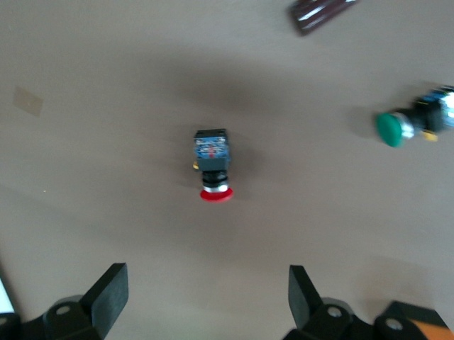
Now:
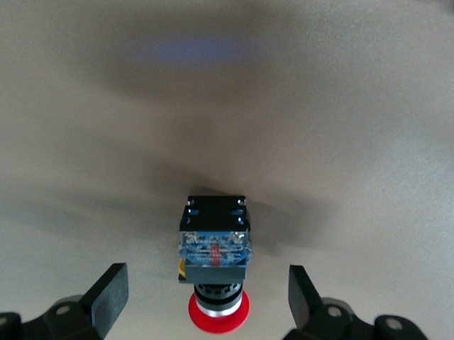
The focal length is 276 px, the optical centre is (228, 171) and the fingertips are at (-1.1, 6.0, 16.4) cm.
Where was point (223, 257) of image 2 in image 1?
[215, 152]
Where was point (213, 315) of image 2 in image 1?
[211, 191]
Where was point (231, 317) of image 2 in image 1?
[222, 194]
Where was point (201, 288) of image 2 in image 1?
[205, 175]
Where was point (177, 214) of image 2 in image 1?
[192, 138]
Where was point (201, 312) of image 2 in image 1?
[205, 190]
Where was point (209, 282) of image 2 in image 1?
[209, 169]
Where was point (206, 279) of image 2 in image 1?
[207, 167]
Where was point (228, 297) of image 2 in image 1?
[219, 179]
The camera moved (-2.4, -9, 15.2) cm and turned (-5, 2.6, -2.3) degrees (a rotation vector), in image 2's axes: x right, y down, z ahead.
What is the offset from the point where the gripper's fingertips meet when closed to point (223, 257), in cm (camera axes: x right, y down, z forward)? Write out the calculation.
Match in image 1: (215, 152)
Lens distortion: small
With the camera's turn undone = (215, 152) rotated by (5, -2.6, 2.3) degrees = (203, 127)
Disparity in y = 127 - 257 = -130 px
Pixels from centre = 127 - 171 = -44 px
Depth = (focal length * move down - pixels from centre * move ahead) / disparity = (276 * (-9) - (-44) * 15.2) / (-130) = (-2484 - (-668.8)) / (-130) = -1815.2 / (-130) = 14.0 cm
Right of the camera = (x - centre x) * depth / focal length = (223 - 228) * 14.0 / 276 = -0.3 cm
Down from the camera = (y - centre y) * depth / focal length = (257 - 171) * 14.0 / 276 = 4.4 cm
From the fingertips = (right, down, depth) - fingertips = (-0.3, 4.4, 14.0) - (-1.1, 6.0, 16.4) = (0.8, -1.6, -2.4) cm
Would closing now pinch that exact spot? no
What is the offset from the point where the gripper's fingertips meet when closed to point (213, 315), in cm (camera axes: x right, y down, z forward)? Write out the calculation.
Match in image 1: (211, 191)
Lens distortion: small
With the camera's turn undone = (211, 191) rotated by (5, -2.6, 2.3) degrees = (198, 166)
Disparity in y = 166 - 315 = -149 px
Pixels from centre = 166 - 171 = -5 px
Depth = (focal length * move down - pixels from centre * move ahead) / disparity = (276 * (-9) - (-5) * 15.2) / (-149) = (-2484 - (-76)) / (-149) = -2408 / (-149) = 16.2 cm
Right of the camera = (x - centre x) * depth / focal length = (213 - 228) * 16.2 / 276 = -0.9 cm
Down from the camera = (y - centre y) * depth / focal length = (315 - 171) * 16.2 / 276 = 8.5 cm
From the fingertips = (right, down, depth) - fingertips = (-0.9, 8.5, 16.2) - (-1.1, 6.0, 16.4) = (0.2, 2.5, -0.2) cm
Would closing now pinch that exact spot? no
